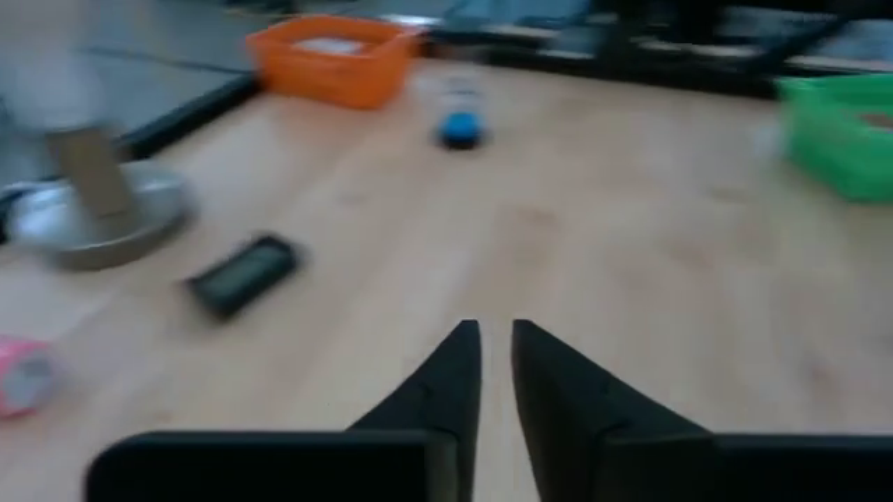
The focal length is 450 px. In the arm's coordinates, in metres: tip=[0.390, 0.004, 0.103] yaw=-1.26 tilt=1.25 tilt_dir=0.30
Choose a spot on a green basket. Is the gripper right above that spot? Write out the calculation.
Green basket: at (839, 147)
Where the gripper would land: below the picture
Gap right in the picture ~ 0.283 m
Gap up in the picture ~ 0.239 m
Picture right, in the arm's axes = (cos(yaw), sin(yaw)) = (cos(-1.26), sin(-1.26)) = (0.306, -0.952)
Picture up, in the arm's axes = (-sin(yaw), cos(yaw)) = (0.952, 0.306)
Move = gap right * picture right + gap up * picture up = 0.283 * (0.306, -0.952) + 0.239 * (0.952, 0.306) = (0.314, -0.196) m
New position = tip + move = (0.390, 0.004) + (0.314, -0.196) = (0.704, -0.192) m
Distance to move = sqrt(0.314**2 + (-0.196)**2) = 0.370 m
Lined up (within 0.02 m)? 0.370 >= 0.02, so no
